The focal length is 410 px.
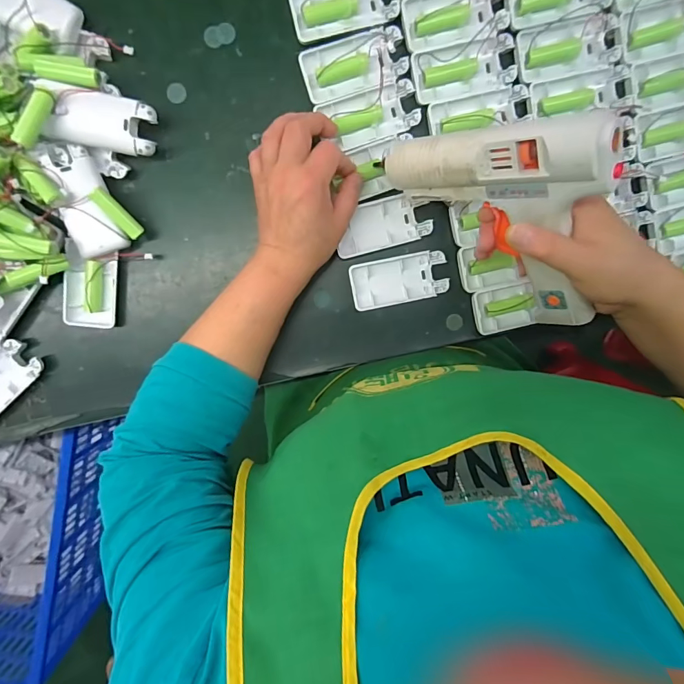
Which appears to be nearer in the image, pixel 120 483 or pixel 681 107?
pixel 120 483

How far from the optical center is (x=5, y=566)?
1116 millimetres

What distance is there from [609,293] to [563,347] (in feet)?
3.204

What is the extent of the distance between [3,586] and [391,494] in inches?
53.65

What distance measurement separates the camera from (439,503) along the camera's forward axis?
10.22 inches

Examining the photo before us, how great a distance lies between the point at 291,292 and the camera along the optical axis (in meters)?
0.371

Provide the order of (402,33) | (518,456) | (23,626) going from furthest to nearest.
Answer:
(23,626), (402,33), (518,456)

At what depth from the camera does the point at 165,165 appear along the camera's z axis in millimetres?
393

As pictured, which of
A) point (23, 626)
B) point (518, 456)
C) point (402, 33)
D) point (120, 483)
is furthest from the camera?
point (23, 626)

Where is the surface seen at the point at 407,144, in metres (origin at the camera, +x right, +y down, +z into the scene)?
(0.053, -0.160, 0.335)

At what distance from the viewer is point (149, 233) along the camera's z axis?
16.38 inches

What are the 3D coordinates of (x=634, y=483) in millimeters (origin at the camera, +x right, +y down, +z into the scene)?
(170, 82, 241)

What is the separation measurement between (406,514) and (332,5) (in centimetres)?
42.9

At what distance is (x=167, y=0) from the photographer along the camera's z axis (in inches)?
14.86

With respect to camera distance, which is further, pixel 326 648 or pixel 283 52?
pixel 283 52

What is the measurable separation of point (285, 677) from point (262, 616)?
0.030 m

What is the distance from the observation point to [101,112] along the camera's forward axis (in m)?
0.350

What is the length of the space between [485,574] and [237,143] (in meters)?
0.402

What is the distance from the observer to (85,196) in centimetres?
36.6

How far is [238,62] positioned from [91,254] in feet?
0.749

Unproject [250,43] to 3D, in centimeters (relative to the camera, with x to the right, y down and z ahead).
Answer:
(-8.5, -27.9, 38.7)

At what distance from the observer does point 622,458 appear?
0.829 ft

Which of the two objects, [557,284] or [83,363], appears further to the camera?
[83,363]
